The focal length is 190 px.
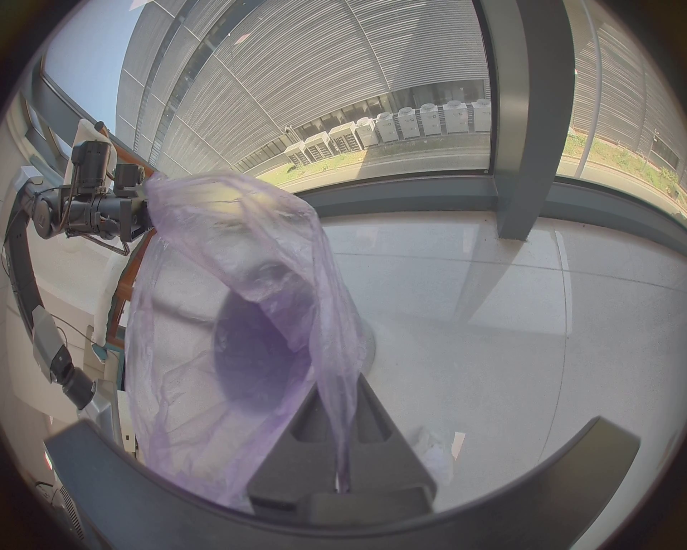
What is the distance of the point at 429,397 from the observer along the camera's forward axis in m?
0.297

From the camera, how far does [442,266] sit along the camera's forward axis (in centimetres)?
38.6

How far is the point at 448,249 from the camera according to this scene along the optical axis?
39.5 centimetres

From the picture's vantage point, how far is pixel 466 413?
251 millimetres

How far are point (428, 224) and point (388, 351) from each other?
32.5cm

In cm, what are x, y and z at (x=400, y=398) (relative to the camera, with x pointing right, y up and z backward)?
(11.5, -24.5, -32.1)

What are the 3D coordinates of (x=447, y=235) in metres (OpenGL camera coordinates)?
(0.253, 0.098, -0.408)

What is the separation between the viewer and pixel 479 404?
24.8 centimetres

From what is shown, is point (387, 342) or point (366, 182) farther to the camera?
point (366, 182)

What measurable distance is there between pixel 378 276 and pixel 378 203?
0.217 meters

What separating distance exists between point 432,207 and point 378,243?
172mm

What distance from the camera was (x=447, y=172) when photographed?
0.414 metres

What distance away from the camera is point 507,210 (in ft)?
0.925

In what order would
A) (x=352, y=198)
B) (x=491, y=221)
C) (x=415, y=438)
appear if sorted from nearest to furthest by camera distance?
(x=415, y=438) < (x=491, y=221) < (x=352, y=198)

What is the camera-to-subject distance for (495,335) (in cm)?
28.3

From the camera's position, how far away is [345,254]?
525 millimetres

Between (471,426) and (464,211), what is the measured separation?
474 mm

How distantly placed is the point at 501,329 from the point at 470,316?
0.068m

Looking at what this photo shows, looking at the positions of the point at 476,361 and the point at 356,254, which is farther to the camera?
the point at 356,254

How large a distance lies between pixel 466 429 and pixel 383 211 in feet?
1.834

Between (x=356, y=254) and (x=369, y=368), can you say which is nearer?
(x=369, y=368)

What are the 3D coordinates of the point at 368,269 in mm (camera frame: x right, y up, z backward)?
(67, 15, -475)

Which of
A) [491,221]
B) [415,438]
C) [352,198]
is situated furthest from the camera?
[352,198]
